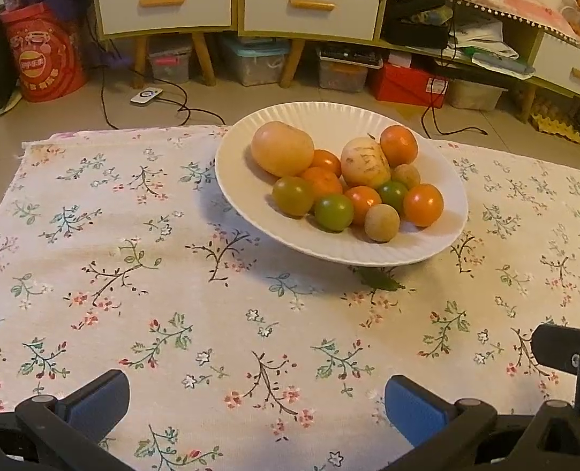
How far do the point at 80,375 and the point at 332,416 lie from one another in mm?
163

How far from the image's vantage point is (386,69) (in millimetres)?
1107

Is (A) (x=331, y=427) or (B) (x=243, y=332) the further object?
(B) (x=243, y=332)

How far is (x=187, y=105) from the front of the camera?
1061mm

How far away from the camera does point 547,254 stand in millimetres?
339

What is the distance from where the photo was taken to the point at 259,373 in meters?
0.239

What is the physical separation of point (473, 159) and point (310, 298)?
0.945ft

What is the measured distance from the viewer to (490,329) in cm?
27.1

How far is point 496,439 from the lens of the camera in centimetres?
7.8

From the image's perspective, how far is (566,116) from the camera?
132.1 cm

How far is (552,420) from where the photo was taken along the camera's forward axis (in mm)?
74

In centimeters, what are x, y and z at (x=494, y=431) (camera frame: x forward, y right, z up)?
(7.9, 5.1, -4.5)

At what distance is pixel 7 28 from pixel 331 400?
1.339 meters

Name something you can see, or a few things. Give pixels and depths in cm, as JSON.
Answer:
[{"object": "pale striped melon", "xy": [366, 164], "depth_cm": 32.2}, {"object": "red bag", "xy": [46, 60], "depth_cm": 99.3}, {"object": "white ribbed plate", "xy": [242, 154], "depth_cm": 33.3}, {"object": "large yellow fruit", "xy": [283, 149], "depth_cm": 31.1}, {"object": "green leaf", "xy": [379, 281], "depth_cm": 30.1}, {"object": "floral tablecloth", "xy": [162, 293], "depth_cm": 27.0}]

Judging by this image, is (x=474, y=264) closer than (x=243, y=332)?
No

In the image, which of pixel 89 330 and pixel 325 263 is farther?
pixel 325 263

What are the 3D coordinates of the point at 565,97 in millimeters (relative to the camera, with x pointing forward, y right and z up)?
(1282, 1133, 600)

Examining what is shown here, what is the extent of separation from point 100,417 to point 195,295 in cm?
17.0
